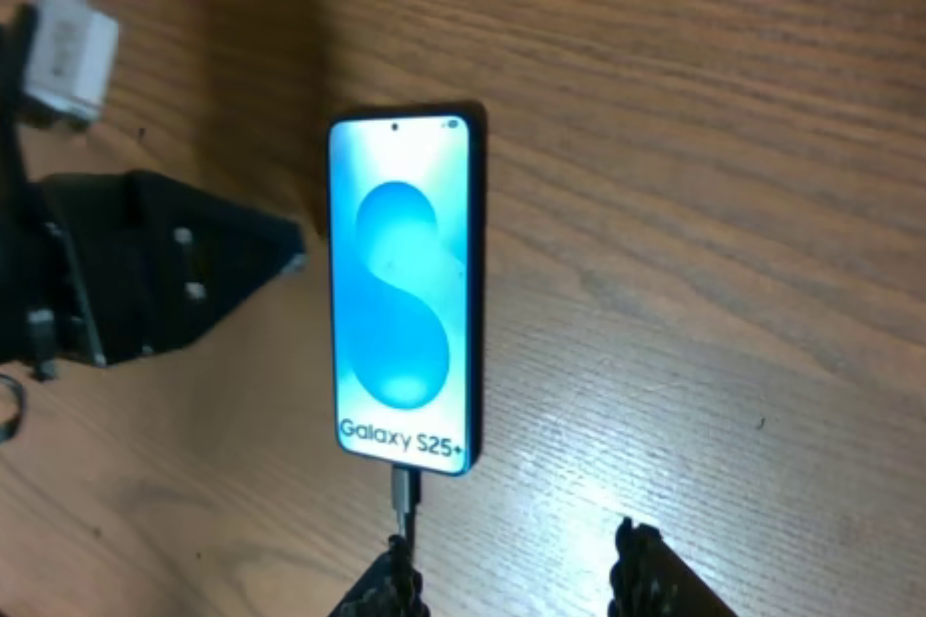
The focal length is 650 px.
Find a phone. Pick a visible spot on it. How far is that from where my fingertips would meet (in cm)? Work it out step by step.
Where the fingertips would meet: at (495, 596), depth ~ 9.5 cm
Phone: at (407, 151), depth ~ 27.3 cm
Forward = object depth - fingertip depth = 27.3 - 9.5 = 17.8 cm
Right of the fingertips ~ -3.7 cm
Down from the fingertips ~ -12.1 cm
Distance = sqrt(forward**2 + right**2 + down**2) = sqrt(17.8**2 + (-3.7)**2 + (-12.1)**2) = 21.8 cm
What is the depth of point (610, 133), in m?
0.245
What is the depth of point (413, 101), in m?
0.276
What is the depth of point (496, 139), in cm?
26.4
